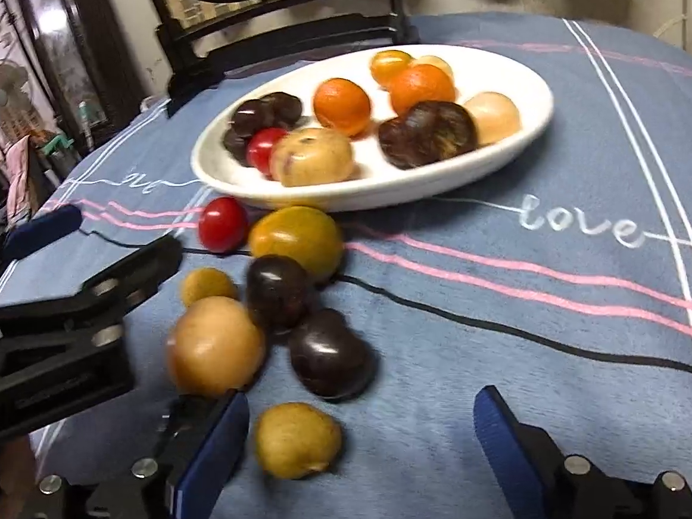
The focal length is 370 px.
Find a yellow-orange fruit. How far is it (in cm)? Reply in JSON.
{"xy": [296, 238], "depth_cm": 15.2}
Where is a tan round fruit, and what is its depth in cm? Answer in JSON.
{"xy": [216, 345], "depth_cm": 13.2}
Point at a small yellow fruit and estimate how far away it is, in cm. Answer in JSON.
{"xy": [296, 439], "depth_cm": 10.7}
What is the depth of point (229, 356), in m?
0.134
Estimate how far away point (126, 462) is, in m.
0.130
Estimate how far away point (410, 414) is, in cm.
12.3
